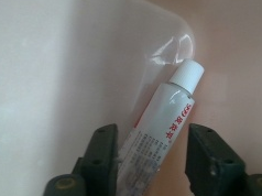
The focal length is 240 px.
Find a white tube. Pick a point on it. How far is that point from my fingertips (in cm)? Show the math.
Where the fingertips would meet: pixel (150, 145), depth ≈ 11.4 cm
White tube: pixel (168, 121), depth ≈ 13.2 cm
Forward = object depth − fingertip depth = 13.2 − 11.4 = 1.8 cm
Right of the fingertips ≈ 1.2 cm
Down from the fingertips ≈ -1.2 cm
Distance = √(forward² + right² + down²) = √(1.8² + 1.2² + (-1.2)²) = 2.5 cm
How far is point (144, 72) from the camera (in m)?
0.14
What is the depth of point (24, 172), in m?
0.13
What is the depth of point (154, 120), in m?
0.13
